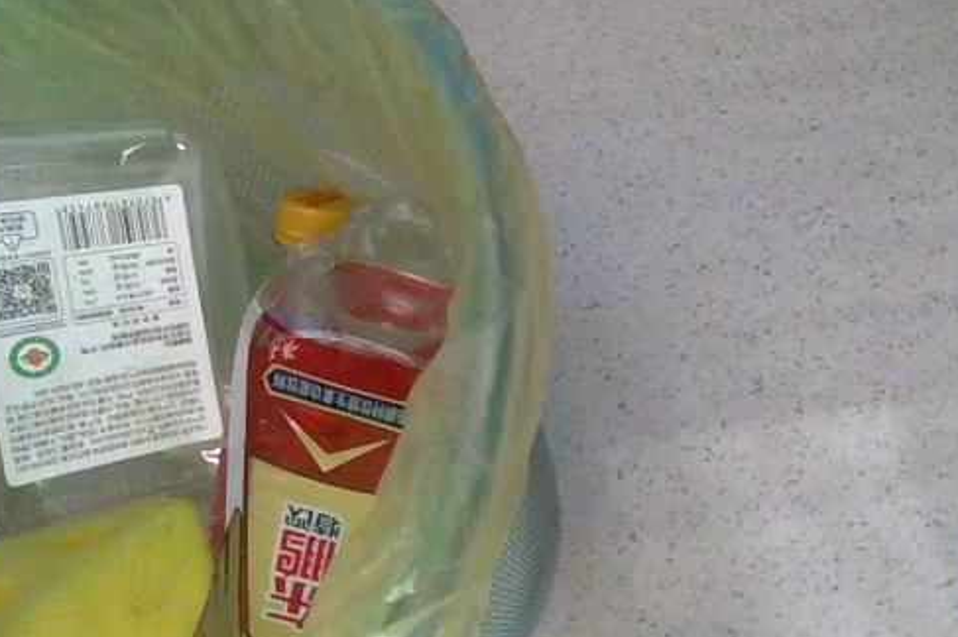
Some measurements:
Moving sideways at a steady speed, the white barcode label located at [83, 282] would exit the picture slowest by heading which way, left or right?
Right.
Would sliding the orange cap located at [309, 213] rightward in the image start closing the horizontal gap to the white barcode label located at [83, 282]?
No.
Suppose the orange cap located at [309, 213] were carried across to the other side of the gripper. Would the gripper then be to the right of it, as the camera sees it?
No.
